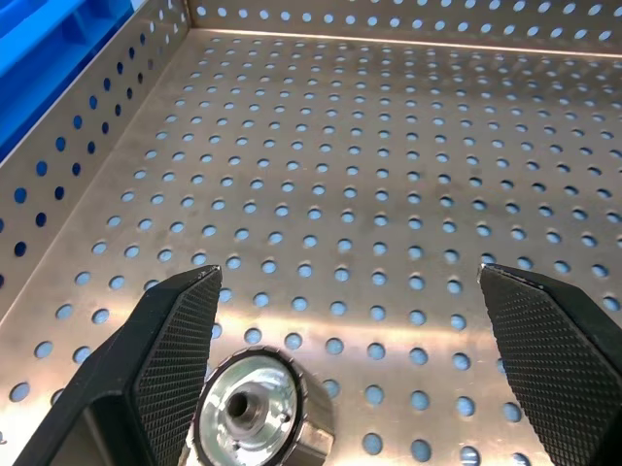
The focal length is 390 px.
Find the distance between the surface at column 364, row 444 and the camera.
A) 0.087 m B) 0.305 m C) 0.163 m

C)

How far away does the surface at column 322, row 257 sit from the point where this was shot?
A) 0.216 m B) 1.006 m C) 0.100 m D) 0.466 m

A)

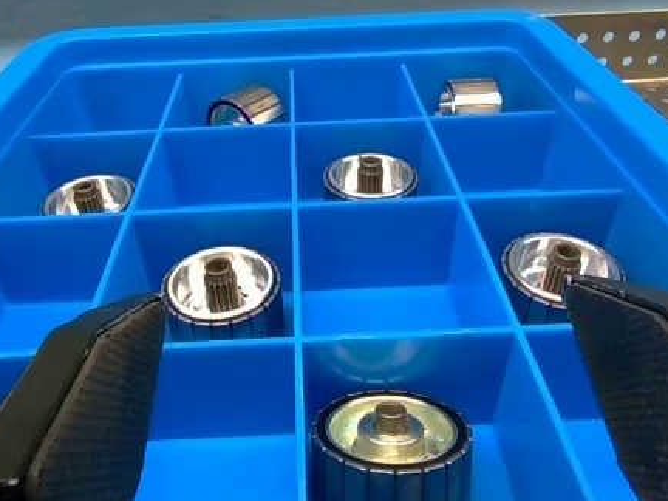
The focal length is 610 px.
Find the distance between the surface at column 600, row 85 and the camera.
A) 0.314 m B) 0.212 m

B)

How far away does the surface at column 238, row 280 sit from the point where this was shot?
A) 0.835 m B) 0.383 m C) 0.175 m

C)

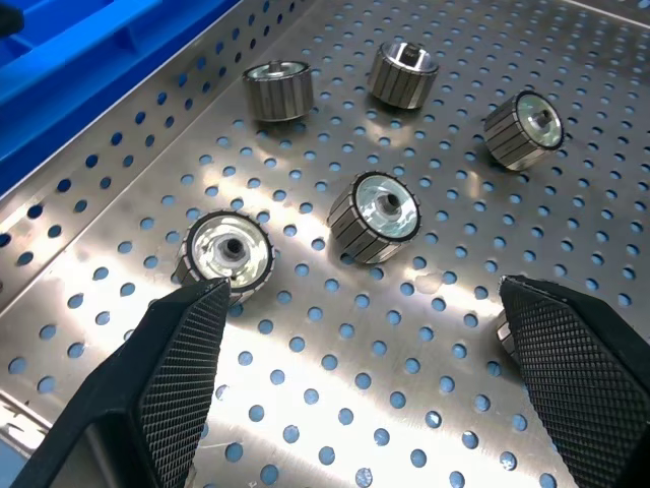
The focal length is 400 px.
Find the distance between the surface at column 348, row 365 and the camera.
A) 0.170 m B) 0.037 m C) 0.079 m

A)

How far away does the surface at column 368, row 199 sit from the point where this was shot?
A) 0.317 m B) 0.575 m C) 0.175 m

C)

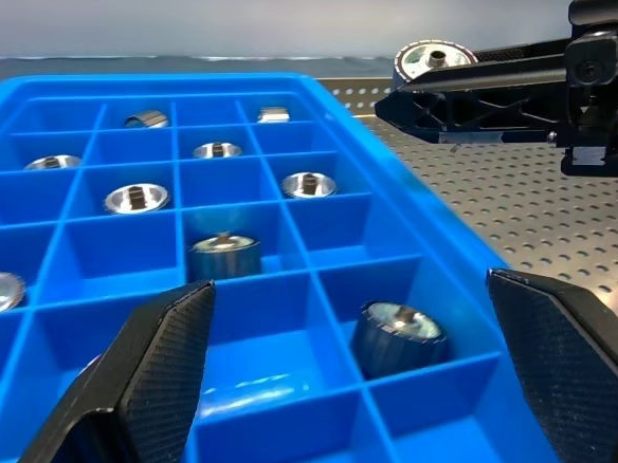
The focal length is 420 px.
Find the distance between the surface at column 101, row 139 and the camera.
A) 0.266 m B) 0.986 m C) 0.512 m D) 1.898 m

A)

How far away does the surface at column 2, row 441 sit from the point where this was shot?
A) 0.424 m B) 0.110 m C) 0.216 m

B)

